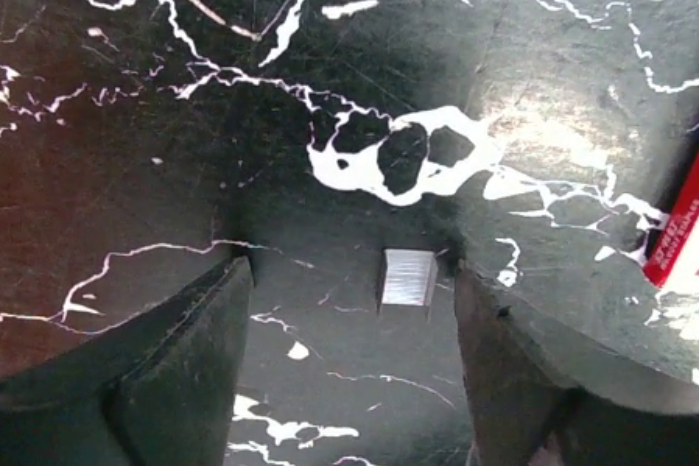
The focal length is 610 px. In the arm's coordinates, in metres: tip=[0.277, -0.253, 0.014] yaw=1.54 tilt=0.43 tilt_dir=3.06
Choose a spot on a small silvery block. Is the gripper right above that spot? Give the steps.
Small silvery block: at (408, 281)
Spot straight below the gripper: (350, 269)
Offset right in the image ≈ 0.014 m
Offset up in the image ≈ -0.004 m
Image right, in the arm's axes = (cos(yaw), sin(yaw)) = (cos(1.54), sin(1.54)) = (0.031, 1.000)
Image up, in the arm's axes = (-sin(yaw), cos(yaw)) = (-1.000, 0.031)
Move = offset right × image right + offset up × image up = 0.014 × (0.031, 1.000) + (-0.004) × (-1.000, 0.031) = (0.004, 0.014) m
Target = tip + move = (0.277, -0.253) + (0.004, 0.014) = (0.281, -0.239) m
Distance to move = √(0.004² + 0.014²) = 0.015 m
Lined up (within 0.02 m)? 0.015 < 0.02, so yes
